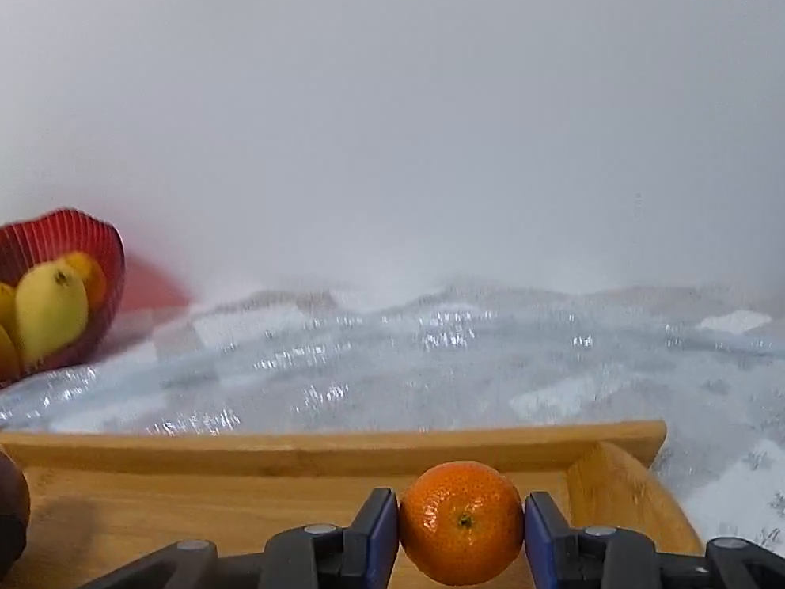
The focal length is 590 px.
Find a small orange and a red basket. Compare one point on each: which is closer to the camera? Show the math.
Small orange: at (461, 511), depth ≈ 13.3 cm
Red basket: at (13, 249), depth ≈ 48.0 cm
Comparison: 13.3 < 48.0
Closer: small orange
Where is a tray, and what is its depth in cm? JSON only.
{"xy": [110, 499], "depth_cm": 24.4}
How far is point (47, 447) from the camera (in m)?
0.263
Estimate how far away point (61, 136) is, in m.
0.499
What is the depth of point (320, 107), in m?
0.486
